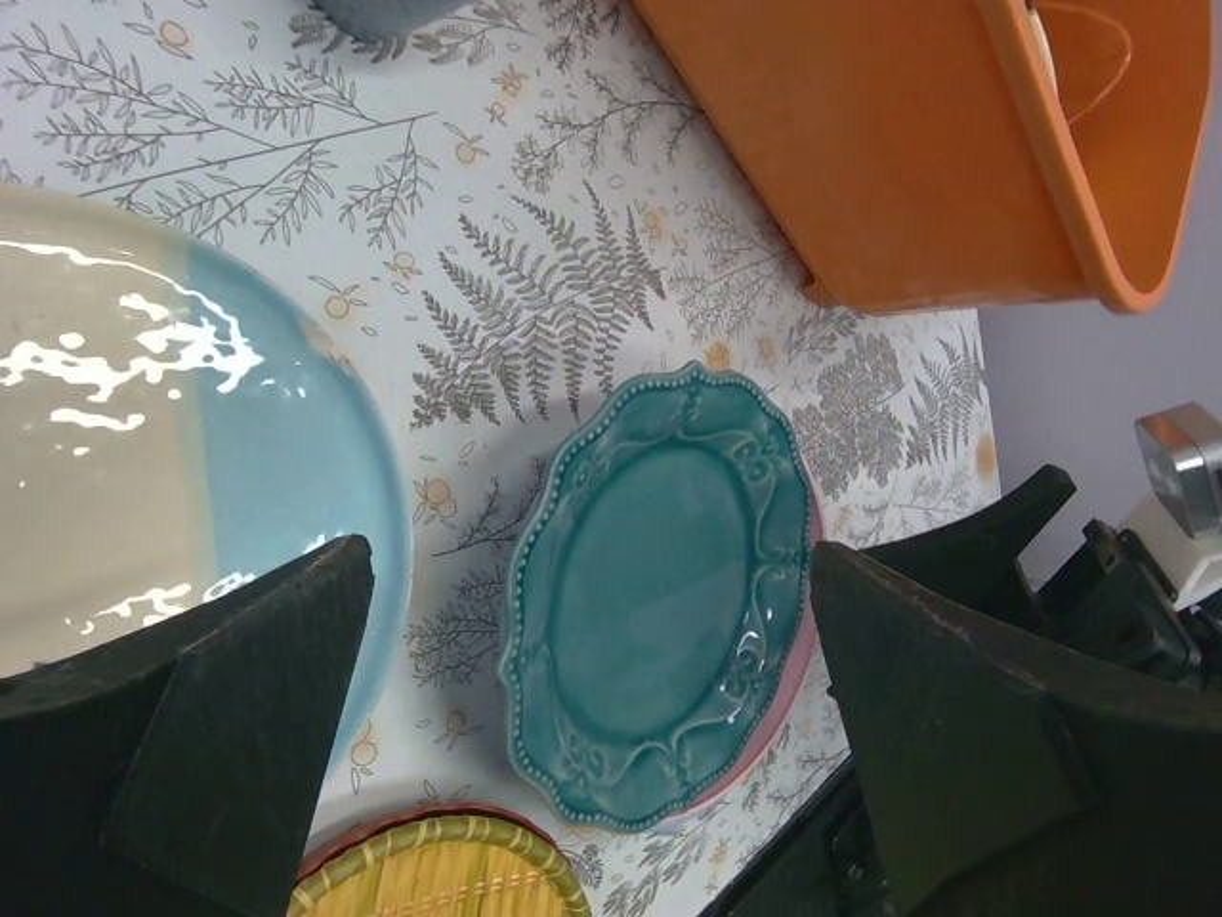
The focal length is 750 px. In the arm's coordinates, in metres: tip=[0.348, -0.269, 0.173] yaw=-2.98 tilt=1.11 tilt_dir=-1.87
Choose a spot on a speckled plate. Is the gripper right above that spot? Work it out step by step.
Speckled plate: pixel (193, 440)
Going straight down, the gripper lands at: (300, 532)
Gap right in the picture: about -0.040 m
Gap up in the picture: about 0.029 m
Picture right, in the arm's axes = (cos(yaw), sin(yaw)) = (cos(-2.98), sin(-2.98)) = (-0.987, -0.161)
Picture up, in the arm's axes = (-sin(yaw), cos(yaw)) = (0.161, -0.987)
Move = gap right * picture right + gap up * picture up = -0.040 * (-0.987, -0.161) + 0.029 * (0.161, -0.987) = (0.044, -0.022) m
Target = tip + move = (0.348, -0.269) + (0.044, -0.022) = (0.392, -0.291) m
Distance to move = sqrt(0.044^2 + (-0.022)^2) = 0.049 m
Lined up (within 0.02 m)? 0.049 >= 0.02, so no
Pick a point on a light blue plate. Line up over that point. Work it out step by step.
Light blue plate: pixel (659, 558)
Going straight down, the gripper lands at: (300, 532)
Gap right in the picture: about 0.146 m
Gap up in the picture: about -0.014 m
Picture right, in the arm's axes = (cos(yaw), sin(yaw)) = (cos(-2.98), sin(-2.98)) = (-0.987, -0.161)
Picture up, in the arm's axes = (-sin(yaw), cos(yaw)) = (0.161, -0.987)
Move = gap right * picture right + gap up * picture up = 0.146 * (-0.987, -0.161) + (-0.014) * (0.161, -0.987) = (-0.146, -0.010) m
Target = tip + move = (0.348, -0.269) + (-0.146, -0.010) = (0.202, -0.279) m
Distance to move = sqrt((-0.146)^2 + (-0.010)^2) = 0.146 m
Already lined up (within 0.02 m)? 0.146 >= 0.02, so no
